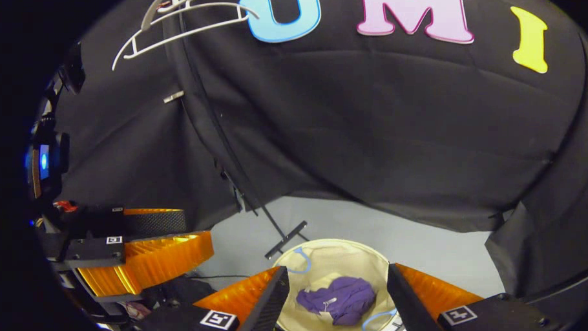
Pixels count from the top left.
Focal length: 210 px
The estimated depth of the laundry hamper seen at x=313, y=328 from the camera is forty-one centimetres.
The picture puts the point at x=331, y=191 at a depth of one hundred six centimetres.
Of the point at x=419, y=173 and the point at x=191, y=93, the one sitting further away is the point at x=191, y=93.
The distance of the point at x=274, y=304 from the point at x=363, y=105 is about sixty-eight centimetres.
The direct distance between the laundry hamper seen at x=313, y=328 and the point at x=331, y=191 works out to seventy-six centimetres.
